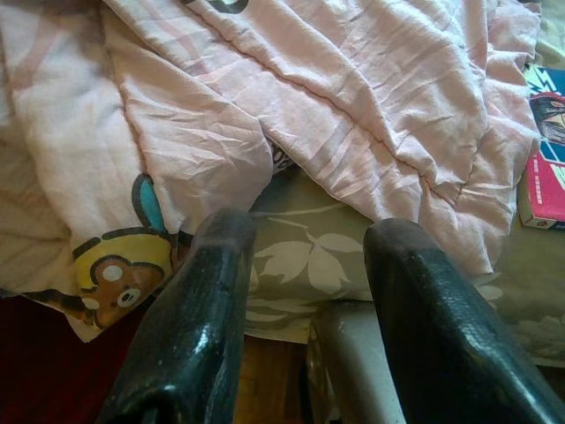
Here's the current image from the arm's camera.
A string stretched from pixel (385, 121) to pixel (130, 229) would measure 17.9 centimetres.
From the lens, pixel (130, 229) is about 19.3 centimetres away.
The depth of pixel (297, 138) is 23.2 centimetres.
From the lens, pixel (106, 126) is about 19.9 centimetres away.
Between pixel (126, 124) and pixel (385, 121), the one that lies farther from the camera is pixel (385, 121).
